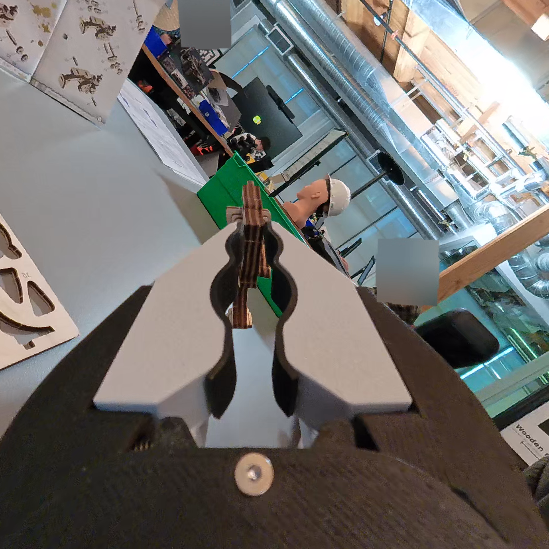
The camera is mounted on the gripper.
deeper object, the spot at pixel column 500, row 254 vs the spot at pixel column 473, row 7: spot at pixel column 500, row 254
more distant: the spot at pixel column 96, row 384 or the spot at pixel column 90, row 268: spot at pixel column 90, row 268
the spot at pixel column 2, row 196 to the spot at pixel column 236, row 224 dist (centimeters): 13.8
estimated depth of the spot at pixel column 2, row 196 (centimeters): 16.5
